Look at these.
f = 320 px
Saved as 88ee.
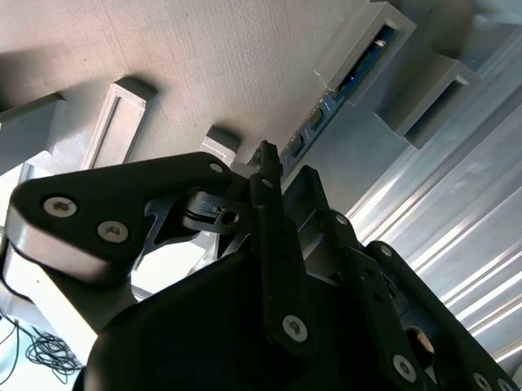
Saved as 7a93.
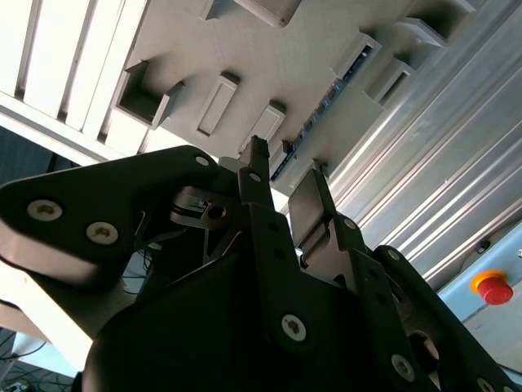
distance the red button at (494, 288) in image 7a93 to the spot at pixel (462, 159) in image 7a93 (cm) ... 13.7
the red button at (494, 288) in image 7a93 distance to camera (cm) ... 32.5
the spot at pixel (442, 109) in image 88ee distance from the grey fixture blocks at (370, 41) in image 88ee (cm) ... 4.2
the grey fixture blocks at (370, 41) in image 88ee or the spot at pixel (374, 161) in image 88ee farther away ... spot at pixel (374, 161) in image 88ee
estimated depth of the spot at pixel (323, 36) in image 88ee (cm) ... 13.9
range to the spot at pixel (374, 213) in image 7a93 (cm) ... 34.7
